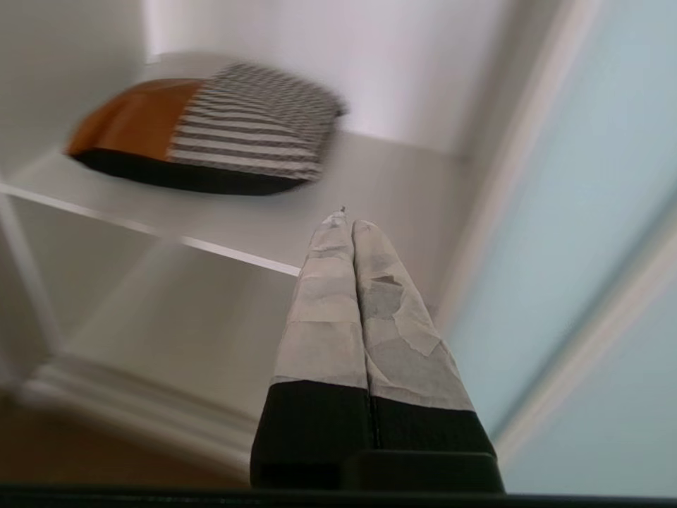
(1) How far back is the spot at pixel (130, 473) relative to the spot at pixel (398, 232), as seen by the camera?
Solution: About 0.146 m
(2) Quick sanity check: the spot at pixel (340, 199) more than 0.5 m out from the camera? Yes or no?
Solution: Yes
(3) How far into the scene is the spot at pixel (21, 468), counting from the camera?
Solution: About 0.866 m
